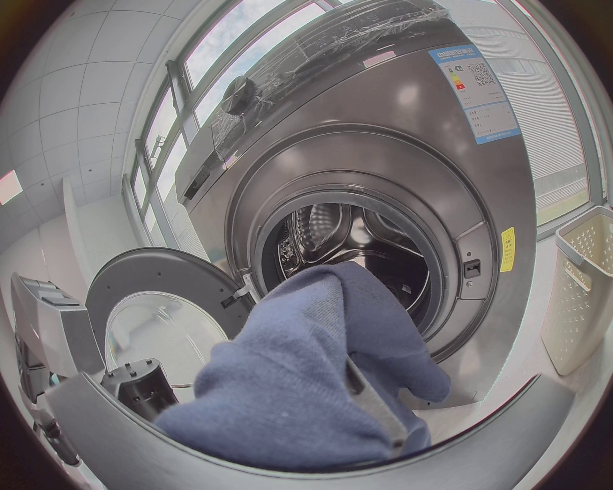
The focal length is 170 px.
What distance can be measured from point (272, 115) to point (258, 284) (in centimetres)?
29.5

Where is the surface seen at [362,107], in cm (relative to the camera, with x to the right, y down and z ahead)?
(5.6, -14.2, 13.6)

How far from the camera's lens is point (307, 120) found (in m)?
0.164

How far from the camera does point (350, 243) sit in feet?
1.676

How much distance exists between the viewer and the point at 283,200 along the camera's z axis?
230 millimetres

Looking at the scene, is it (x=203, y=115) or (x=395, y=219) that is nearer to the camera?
(x=395, y=219)

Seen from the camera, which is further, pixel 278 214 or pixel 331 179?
pixel 278 214

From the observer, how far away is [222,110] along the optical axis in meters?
0.209

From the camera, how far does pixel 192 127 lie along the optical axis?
1118 mm

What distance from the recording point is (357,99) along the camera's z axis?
134mm

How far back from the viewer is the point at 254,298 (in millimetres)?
344

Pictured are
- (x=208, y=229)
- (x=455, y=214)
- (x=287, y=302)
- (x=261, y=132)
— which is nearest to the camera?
(x=287, y=302)

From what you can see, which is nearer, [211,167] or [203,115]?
[211,167]

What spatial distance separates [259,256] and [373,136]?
0.249 meters

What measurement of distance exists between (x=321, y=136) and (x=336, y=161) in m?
0.034

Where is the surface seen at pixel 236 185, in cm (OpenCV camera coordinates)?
(-11.5, -9.7, 24.9)

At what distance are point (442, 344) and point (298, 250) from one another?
0.514m

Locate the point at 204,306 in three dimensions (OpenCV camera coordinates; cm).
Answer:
(-20.1, 12.0, 28.2)

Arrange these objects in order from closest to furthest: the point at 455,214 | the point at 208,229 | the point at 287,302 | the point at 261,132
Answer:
the point at 287,302, the point at 455,214, the point at 261,132, the point at 208,229

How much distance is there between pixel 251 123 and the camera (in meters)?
0.187

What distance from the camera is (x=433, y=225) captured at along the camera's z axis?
0.156 metres

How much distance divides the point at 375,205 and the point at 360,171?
0.041 meters

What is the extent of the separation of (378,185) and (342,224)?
13.04 inches
